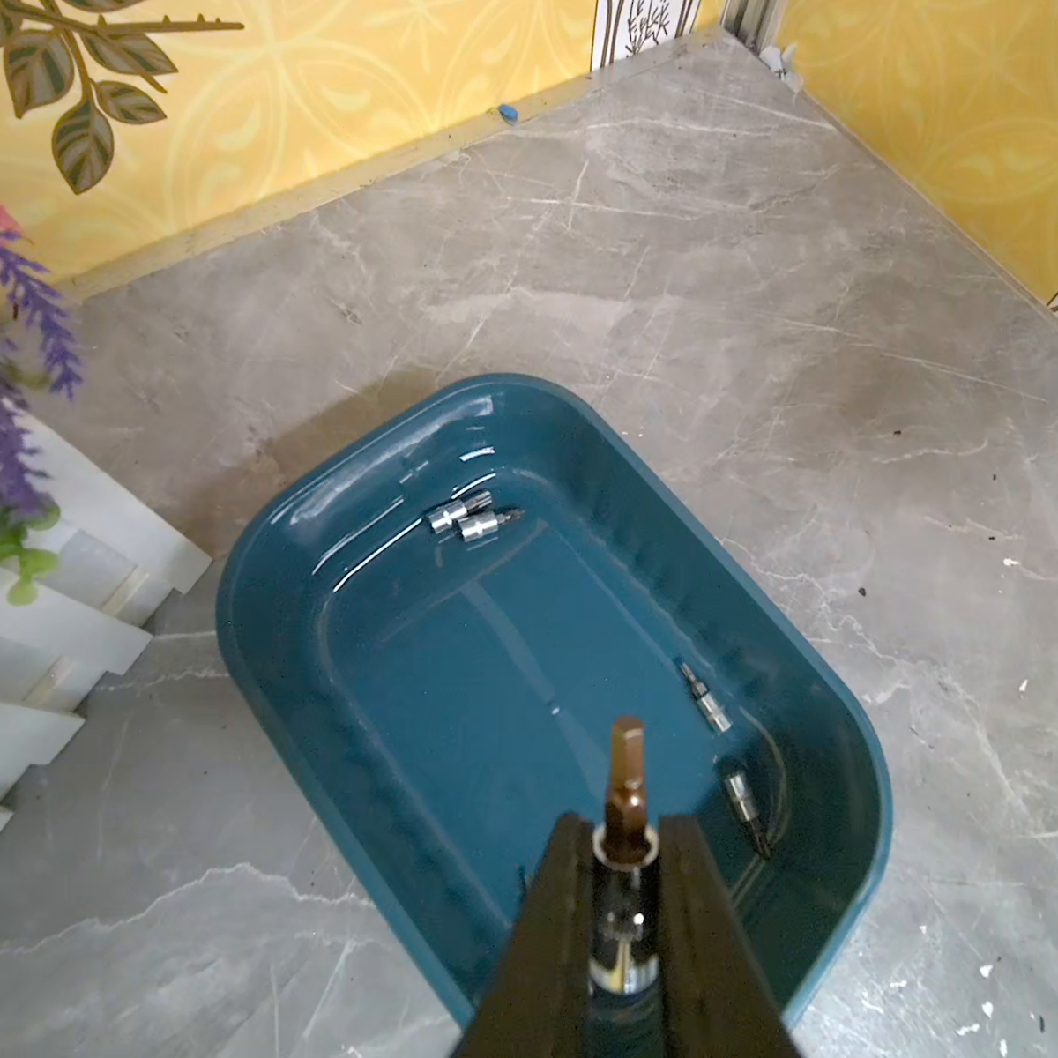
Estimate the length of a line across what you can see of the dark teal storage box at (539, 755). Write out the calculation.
Physical size ≈ 16.8 cm
Opposite edges: (359, 880), (769, 598)
Size in the image = sqrt((769 - 359)^2 + (880 - 598)^2) = 498 px
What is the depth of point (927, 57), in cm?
47.7
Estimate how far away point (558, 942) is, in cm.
6.8
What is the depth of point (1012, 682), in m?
0.317
